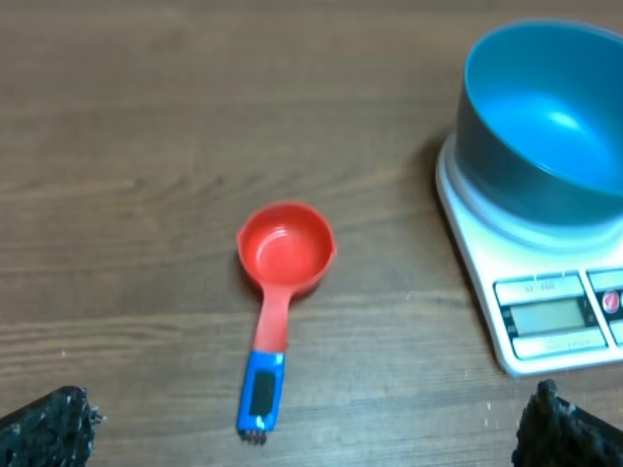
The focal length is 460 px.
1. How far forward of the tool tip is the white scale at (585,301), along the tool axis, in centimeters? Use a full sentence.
The remaining forward travel before the fingers are even with the white scale at (585,301) is 19.7 centimeters.
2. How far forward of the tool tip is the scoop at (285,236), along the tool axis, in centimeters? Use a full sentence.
The remaining forward travel before the fingers are even with the scoop at (285,236) is 23.6 centimeters.
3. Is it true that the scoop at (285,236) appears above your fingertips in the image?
Yes.
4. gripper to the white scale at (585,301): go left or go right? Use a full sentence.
Compared with the jaws, the white scale at (585,301) is off to the right.
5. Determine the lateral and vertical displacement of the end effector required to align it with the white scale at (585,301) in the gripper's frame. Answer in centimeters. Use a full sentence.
In the gripper's own frame, pointing the fingers straight at the white scale at (585,301) calls for a shift of 19.0 centimeters right and 9.6 centimeters down.
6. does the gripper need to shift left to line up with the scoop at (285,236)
Yes
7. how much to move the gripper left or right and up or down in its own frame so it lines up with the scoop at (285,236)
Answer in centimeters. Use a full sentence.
The alignment correction needed for the scoop at (285,236) in the gripper frame is 2.0 centimeters left and 6.5 centimeters down.
